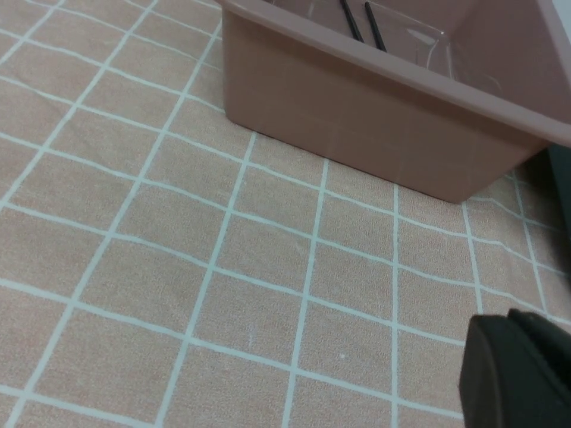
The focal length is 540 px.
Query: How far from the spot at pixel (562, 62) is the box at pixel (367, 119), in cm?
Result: roughly 13.7cm
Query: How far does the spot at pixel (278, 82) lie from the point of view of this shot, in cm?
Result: That's 28.3cm.
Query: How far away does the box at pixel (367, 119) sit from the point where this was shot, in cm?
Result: Its depth is about 29.0cm.
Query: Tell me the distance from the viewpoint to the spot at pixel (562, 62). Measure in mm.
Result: Estimated at 327mm.
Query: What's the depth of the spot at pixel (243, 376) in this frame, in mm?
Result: About 218mm from the camera.
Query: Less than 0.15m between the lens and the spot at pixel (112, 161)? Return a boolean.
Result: False
